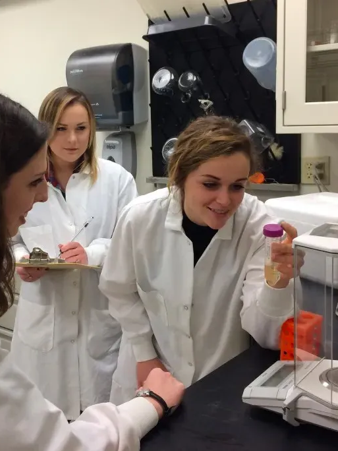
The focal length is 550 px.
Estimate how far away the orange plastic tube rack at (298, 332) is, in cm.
112.2
